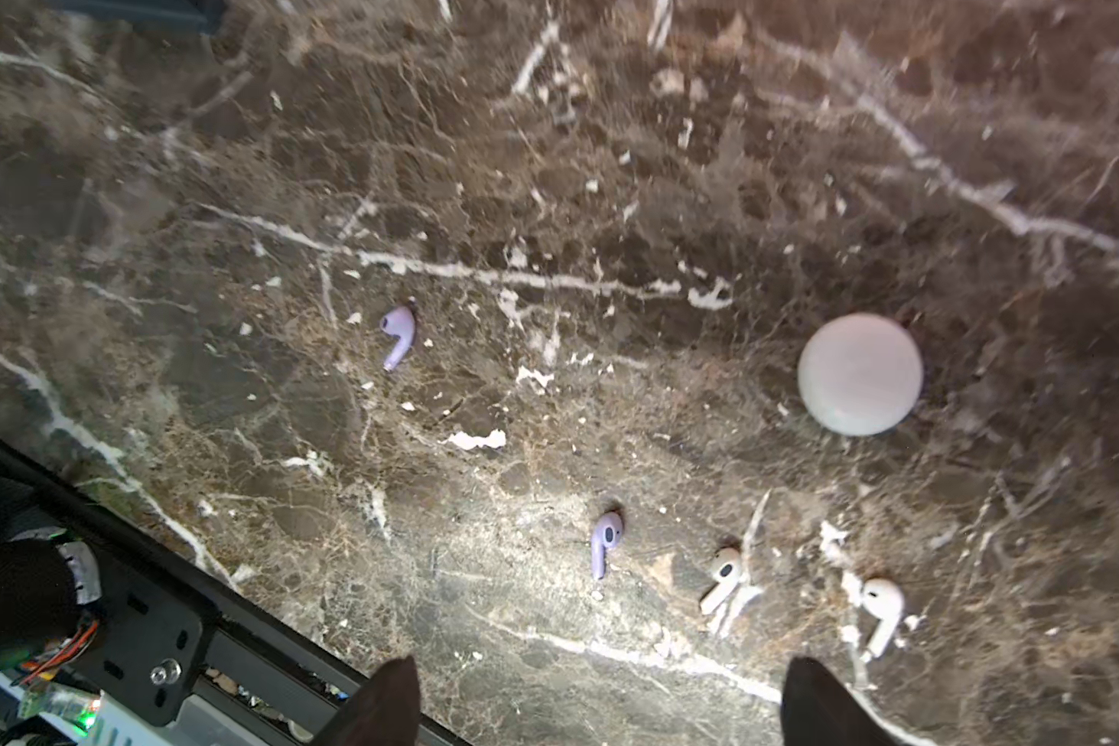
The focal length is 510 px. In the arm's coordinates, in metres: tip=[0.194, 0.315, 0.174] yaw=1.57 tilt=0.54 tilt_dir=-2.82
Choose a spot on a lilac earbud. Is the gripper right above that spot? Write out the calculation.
Lilac earbud: at (609, 526)
Where the gripper would land: (659, 516)
Error right in the image ≈ -0.023 m
Error up in the image ≈ -0.004 m
Image right, in the arm's axes = (cos(yaw), sin(yaw)) = (cos(1.57), sin(1.57)) = (0.001, 1.000)
Image up, in the arm's axes = (-sin(yaw), cos(yaw)) = (-1.000, 0.001)
Move = error right × image right + error up × image up = -0.023 × (0.001, 1.000) + (-0.004) × (-1.000, 0.001) = (0.004, -0.023) m
Target = tip + move = (0.194, 0.315) + (0.004, -0.023) = (0.198, 0.292) m
Length of the move = √(0.004² + (-0.023)²) = 0.023 m
Lined up (within 0.02 m)? 0.023 ≥ 0.02, so no
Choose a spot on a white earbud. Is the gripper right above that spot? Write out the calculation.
White earbud: at (879, 591)
Where the gripper would land: (659, 516)
Error right in the image ≈ 0.099 m
Error up in the image ≈ -0.026 m
Image right, in the arm's axes = (cos(yaw), sin(yaw)) = (cos(1.57), sin(1.57)) = (0.001, 1.000)
Image up, in the arm's axes = (-sin(yaw), cos(yaw)) = (-1.000, 0.001)
Move = error right × image right + error up × image up = 0.099 × (0.001, 1.000) + (-0.026) × (-1.000, 0.001) = (0.026, 0.099) m
Target = tip + move = (0.194, 0.315) + (0.026, 0.099) = (0.220, 0.414) m
Length of the move = √(0.026² + 0.099²) = 0.102 m
Lined up (within 0.02 m)? 0.102 ≥ 0.02, so no
